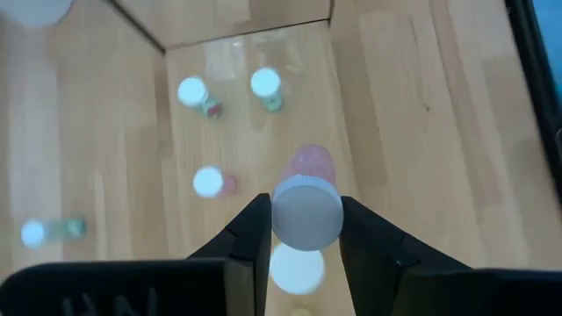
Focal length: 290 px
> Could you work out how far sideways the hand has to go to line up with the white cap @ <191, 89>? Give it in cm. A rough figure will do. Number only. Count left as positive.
+10
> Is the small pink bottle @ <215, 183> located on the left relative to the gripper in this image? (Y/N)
Y
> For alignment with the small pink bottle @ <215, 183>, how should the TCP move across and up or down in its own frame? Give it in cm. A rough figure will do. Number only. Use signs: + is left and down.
[+7, +5]
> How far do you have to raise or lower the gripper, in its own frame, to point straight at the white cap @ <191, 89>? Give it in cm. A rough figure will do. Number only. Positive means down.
-3
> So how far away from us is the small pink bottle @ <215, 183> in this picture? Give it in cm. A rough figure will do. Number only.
25
